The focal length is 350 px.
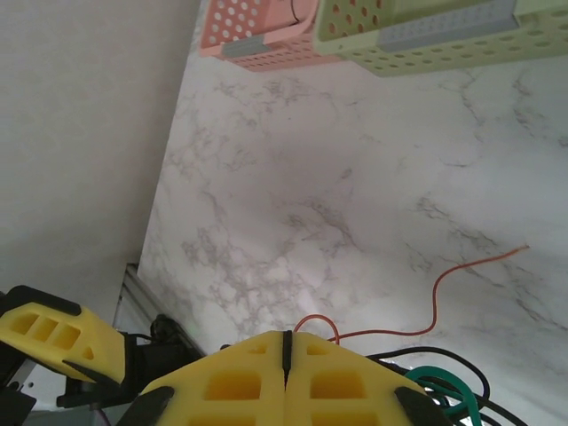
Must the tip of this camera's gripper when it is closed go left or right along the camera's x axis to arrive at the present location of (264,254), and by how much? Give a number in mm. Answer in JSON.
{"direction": "left", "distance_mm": 24}

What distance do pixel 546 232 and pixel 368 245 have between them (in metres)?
0.130

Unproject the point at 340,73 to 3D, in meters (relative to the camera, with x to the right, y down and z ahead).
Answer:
(0.059, -0.149, 0.364)

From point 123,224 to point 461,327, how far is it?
26.37 inches

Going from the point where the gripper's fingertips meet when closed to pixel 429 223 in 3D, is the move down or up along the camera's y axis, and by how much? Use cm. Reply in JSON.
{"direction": "up", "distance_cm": 3.0}

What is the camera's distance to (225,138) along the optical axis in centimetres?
51.9

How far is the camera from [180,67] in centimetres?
73.1

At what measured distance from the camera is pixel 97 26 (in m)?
0.622

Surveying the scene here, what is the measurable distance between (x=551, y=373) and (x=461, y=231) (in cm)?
9.9

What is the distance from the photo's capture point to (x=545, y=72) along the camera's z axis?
0.227m

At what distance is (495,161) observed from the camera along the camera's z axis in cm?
24.2

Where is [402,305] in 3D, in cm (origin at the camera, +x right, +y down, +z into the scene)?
(9.4, 7.2, 27.7)

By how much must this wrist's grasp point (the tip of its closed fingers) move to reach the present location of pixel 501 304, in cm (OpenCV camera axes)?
(14.2, 2.3, 13.4)

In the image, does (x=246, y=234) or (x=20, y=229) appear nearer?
(x=246, y=234)

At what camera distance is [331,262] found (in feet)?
1.107

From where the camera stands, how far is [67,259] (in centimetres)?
67.7

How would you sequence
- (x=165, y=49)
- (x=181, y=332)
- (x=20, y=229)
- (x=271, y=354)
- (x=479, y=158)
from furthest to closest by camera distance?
(x=165, y=49), (x=20, y=229), (x=181, y=332), (x=479, y=158), (x=271, y=354)

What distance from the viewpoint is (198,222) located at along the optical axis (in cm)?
54.5

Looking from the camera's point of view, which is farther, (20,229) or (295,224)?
(20,229)

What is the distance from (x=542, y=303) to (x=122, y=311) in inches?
29.05

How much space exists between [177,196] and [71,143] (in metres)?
0.227

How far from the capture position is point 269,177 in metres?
0.429

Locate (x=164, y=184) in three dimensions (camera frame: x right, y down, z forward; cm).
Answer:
(-22.7, -6.0, 66.4)

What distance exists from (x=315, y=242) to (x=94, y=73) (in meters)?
0.552

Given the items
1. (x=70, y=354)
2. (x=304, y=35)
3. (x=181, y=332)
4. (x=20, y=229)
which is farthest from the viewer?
(x=20, y=229)

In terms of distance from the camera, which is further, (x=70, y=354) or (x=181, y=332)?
(x=181, y=332)

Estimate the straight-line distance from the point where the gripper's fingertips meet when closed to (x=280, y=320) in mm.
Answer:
296
